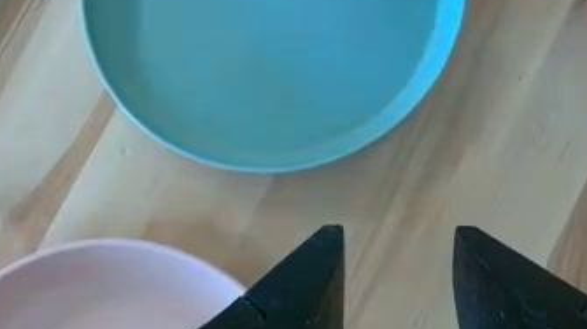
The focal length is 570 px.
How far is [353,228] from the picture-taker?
27.6cm

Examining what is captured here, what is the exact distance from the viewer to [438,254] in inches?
10.54

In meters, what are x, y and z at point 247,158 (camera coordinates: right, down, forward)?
(-0.021, -0.003, 0.274)

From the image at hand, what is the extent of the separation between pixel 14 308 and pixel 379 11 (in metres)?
0.228

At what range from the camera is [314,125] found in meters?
0.279

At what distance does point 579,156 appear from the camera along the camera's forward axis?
261 millimetres

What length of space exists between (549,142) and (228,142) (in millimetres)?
156

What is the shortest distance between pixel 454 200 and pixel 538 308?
20.5 centimetres

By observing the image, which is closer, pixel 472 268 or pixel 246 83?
pixel 472 268

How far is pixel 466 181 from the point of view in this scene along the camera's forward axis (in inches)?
10.58

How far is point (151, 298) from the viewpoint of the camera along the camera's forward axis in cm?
28.8

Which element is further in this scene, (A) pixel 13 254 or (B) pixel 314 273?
(A) pixel 13 254

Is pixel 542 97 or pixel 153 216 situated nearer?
pixel 542 97

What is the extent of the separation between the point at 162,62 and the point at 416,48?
12.8 cm

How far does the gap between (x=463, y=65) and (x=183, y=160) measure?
0.148 metres

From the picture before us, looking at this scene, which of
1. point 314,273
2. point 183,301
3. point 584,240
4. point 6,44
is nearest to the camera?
point 314,273

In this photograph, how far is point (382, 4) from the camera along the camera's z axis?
281mm

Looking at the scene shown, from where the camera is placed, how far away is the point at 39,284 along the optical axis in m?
0.282

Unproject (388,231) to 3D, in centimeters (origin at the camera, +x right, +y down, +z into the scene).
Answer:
(4.6, 3.3, 27.3)

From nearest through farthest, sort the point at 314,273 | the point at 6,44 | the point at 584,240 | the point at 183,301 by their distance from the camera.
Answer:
1. the point at 314,273
2. the point at 584,240
3. the point at 183,301
4. the point at 6,44

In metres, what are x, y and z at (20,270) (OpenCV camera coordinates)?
(-0.123, 0.048, 0.272)

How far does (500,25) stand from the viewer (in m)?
0.273

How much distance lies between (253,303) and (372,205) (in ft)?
0.678
